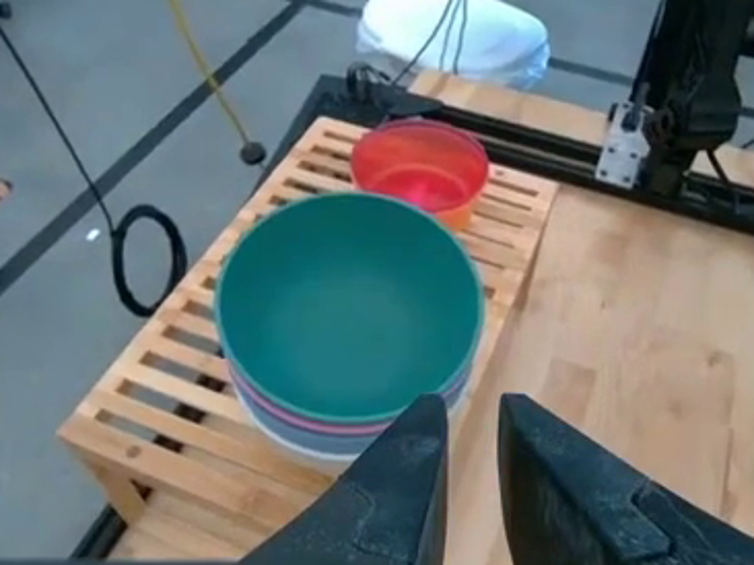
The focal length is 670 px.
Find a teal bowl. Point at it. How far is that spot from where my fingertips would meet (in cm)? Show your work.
Where the fingertips would meet: at (485, 424), depth ≈ 11.0 cm
Teal bowl: at (347, 283), depth ≈ 43.3 cm
Forward = object depth - fingertip depth = 43.3 - 11.0 = 32.3 cm
Right of the fingertips ≈ -6.0 cm
Down from the fingertips ≈ -3.4 cm
Total distance = √(forward² + right² + down²) = √(32.3² + (-6.0)² + (-3.4)²) = 33.0 cm
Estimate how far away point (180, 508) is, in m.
0.585
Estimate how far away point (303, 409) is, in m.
0.370
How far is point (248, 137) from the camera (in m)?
2.283
